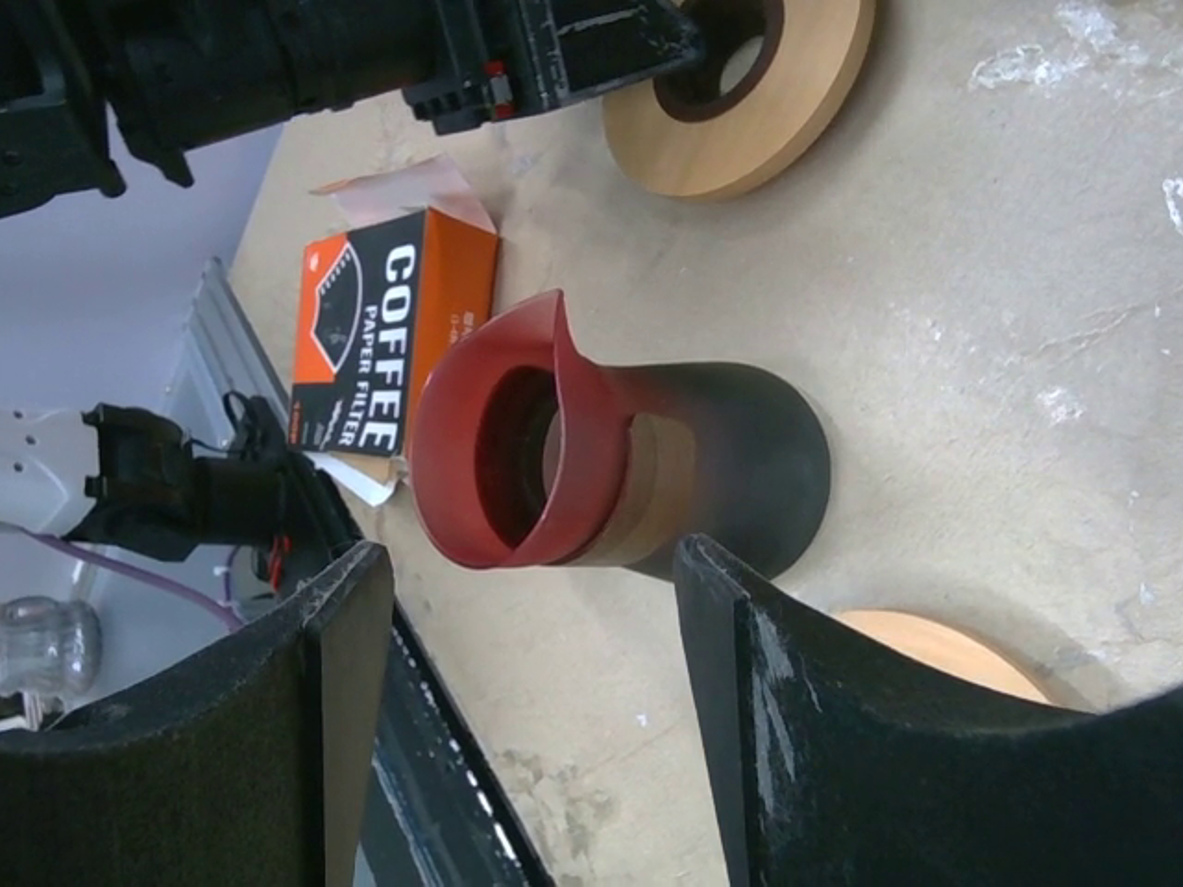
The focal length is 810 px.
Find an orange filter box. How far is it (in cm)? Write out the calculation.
Location: (394, 276)
Edge pixels: (382, 456), (407, 168)
Span in the image = √((407 − 382)² + (456 − 168)²) = 289 px
Physical span ≈ 16.5 cm
Distance from the camera = focal length × physical span / span in the image = 810 × 16.5 / 289 = 46.2 cm
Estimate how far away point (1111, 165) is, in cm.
23.8
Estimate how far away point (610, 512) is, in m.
0.233
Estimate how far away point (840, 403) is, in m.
0.294
